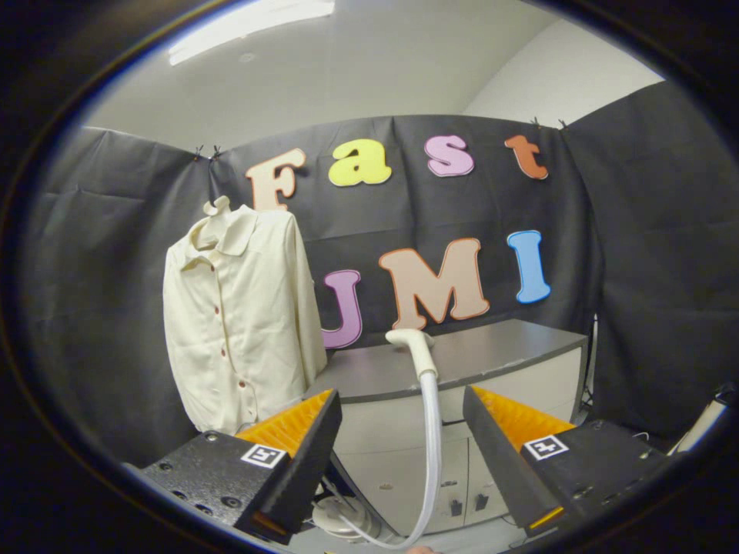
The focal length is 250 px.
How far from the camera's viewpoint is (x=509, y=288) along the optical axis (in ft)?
2.481

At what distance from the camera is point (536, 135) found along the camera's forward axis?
2.502 feet

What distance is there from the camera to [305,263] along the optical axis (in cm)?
50.8

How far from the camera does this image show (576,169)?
702 millimetres

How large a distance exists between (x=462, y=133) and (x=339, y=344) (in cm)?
105.2

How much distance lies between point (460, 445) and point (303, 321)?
15.56 inches

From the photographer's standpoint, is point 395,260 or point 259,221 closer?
point 259,221

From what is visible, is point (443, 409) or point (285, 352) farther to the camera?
point (285, 352)

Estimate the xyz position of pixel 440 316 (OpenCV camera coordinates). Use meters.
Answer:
(0.229, 0.148, 0.775)

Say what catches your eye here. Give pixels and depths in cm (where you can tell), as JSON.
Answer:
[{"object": "small square black-and-white marker", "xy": [264, 455]}, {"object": "block", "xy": [202, 470]}, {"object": "cream shirt", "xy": [237, 339], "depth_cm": 42.6}]

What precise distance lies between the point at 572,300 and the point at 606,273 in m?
0.226

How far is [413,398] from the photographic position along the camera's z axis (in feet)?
1.040

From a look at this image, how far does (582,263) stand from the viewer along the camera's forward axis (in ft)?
2.270

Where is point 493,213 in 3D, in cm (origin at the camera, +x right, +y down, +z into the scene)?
(42.6, -26.2, 77.0)

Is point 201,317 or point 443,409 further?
point 201,317

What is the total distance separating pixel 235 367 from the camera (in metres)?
0.418

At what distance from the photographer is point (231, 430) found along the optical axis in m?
0.380

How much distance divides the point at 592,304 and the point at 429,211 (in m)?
0.794
